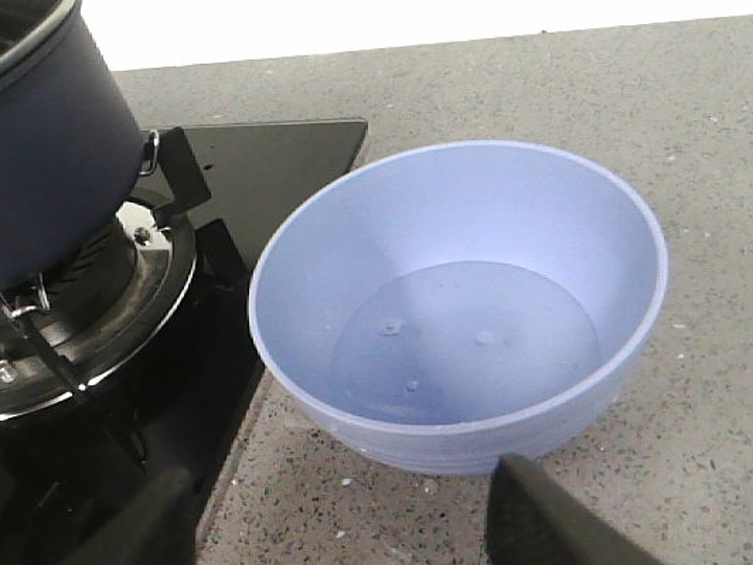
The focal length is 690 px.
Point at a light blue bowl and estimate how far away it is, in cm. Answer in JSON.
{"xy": [456, 302], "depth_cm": 31.4}
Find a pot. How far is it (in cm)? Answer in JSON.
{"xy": [16, 139], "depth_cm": 28.0}
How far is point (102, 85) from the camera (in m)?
0.33
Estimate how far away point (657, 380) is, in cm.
28.4
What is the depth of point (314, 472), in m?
0.29
